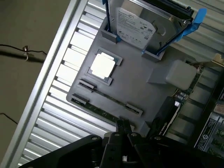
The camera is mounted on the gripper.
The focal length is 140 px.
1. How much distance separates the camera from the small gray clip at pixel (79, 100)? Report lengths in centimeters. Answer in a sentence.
The z-distance from the camera to the small gray clip at pixel (79, 100) is 28.0 centimeters.
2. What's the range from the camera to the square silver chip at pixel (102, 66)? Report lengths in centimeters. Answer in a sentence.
The estimated depth of the square silver chip at pixel (102, 66) from the camera is 28.4 centimeters.
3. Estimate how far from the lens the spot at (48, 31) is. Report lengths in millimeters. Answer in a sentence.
The estimated depth of the spot at (48, 31) from the camera is 1163 millimeters.
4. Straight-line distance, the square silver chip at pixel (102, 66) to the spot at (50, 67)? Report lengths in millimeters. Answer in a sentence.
The spot at (50, 67) lies at a distance from the square silver chip at pixel (102, 66) of about 126 millimeters.
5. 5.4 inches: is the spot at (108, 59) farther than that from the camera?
yes
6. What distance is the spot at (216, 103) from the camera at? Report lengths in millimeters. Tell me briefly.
The spot at (216, 103) is at a depth of 278 millimeters.
